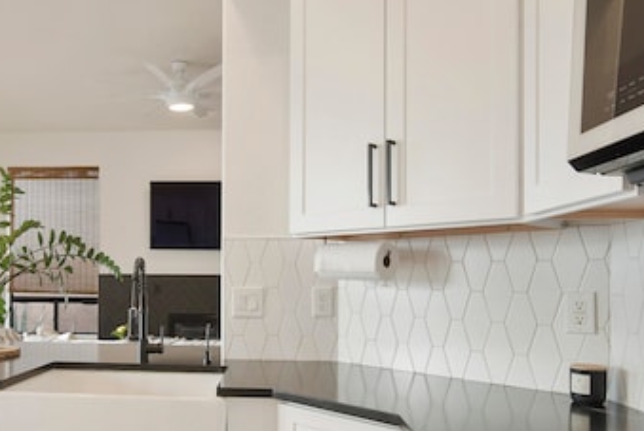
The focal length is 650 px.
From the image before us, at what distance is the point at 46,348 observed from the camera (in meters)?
2.61

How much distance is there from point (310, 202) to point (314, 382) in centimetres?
57

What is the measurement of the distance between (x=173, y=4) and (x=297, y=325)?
91.5 inches

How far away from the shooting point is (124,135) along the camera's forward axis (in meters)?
6.85

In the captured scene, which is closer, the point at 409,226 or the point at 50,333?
the point at 409,226

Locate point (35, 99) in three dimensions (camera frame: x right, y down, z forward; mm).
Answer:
(-2573, -1045, 5680)

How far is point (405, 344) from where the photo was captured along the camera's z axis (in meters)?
2.26

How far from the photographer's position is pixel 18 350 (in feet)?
7.92

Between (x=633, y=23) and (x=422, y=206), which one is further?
(x=422, y=206)

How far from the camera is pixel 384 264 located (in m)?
2.14

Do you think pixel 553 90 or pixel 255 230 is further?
pixel 255 230

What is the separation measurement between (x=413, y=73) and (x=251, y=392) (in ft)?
3.22

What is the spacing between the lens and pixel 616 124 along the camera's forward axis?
1.00 metres

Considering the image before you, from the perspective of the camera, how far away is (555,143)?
4.96 ft

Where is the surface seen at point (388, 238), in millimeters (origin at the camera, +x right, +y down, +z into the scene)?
(213, 83, 2269)

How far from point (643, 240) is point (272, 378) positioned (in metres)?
1.05

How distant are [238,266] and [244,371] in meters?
0.45

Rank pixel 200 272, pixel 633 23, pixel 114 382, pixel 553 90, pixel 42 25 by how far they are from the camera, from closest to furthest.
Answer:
pixel 633 23, pixel 553 90, pixel 114 382, pixel 42 25, pixel 200 272

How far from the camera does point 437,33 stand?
1.83m

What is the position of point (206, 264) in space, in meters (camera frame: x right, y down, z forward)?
(-1.22, 0.52, 6.76)

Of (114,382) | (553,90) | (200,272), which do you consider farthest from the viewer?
(200,272)

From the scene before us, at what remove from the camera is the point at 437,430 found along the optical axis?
1.40m

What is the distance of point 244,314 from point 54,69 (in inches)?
132
